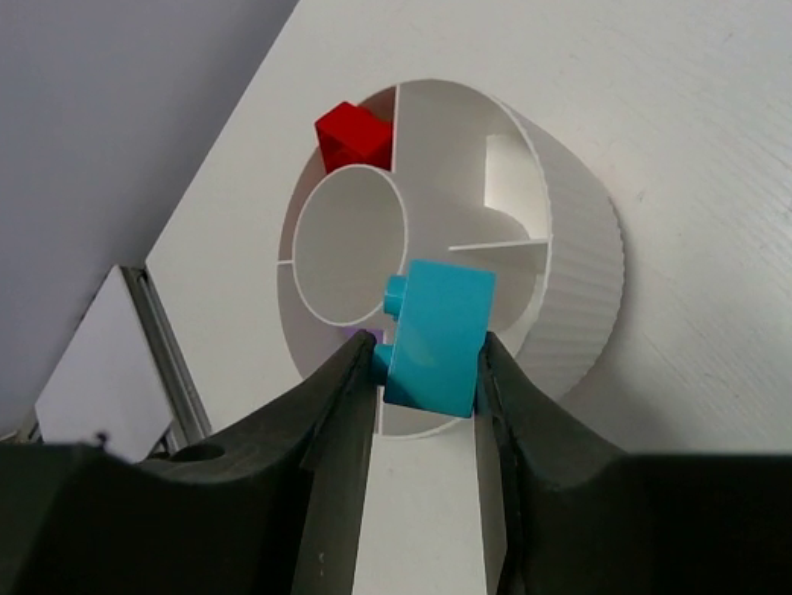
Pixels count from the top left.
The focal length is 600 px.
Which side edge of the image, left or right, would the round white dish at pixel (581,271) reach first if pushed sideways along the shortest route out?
right
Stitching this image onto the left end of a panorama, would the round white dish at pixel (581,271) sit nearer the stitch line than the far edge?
yes
